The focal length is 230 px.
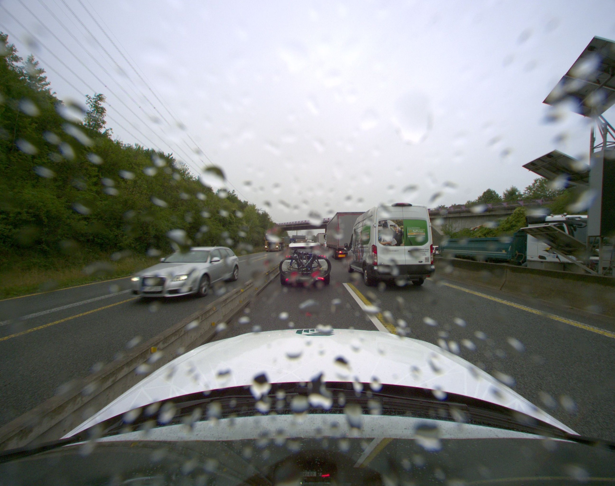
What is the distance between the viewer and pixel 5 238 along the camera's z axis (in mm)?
10408

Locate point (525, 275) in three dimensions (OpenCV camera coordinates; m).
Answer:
(6.13, 0.97, 6.60)

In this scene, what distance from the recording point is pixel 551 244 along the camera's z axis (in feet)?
24.9

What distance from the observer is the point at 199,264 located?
7.64m

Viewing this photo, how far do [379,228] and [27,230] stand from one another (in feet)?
51.0

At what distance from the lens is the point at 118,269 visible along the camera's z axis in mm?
11856

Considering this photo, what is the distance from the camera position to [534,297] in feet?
20.1

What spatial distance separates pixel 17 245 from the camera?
34.4 feet

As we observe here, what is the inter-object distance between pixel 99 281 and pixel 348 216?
1533cm

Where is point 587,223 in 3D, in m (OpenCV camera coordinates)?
(6.90, -0.44, 5.77)

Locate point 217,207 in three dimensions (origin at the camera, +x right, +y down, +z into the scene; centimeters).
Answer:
(-1584, -572, 3882)

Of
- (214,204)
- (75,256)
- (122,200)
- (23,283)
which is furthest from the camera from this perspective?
(214,204)

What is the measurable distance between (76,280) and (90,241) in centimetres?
702

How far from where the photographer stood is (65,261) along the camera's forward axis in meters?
11.8

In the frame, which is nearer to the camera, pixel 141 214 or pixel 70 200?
pixel 70 200

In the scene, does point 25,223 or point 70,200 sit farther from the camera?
point 70,200

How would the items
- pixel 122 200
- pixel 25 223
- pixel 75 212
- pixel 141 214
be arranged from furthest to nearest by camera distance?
1. pixel 141 214
2. pixel 122 200
3. pixel 75 212
4. pixel 25 223

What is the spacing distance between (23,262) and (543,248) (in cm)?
2249

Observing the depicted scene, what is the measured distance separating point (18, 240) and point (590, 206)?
840 inches

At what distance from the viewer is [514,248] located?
10794mm

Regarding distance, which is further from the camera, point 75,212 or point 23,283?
point 75,212

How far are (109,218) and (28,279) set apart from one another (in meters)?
7.96

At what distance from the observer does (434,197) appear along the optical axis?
709 cm
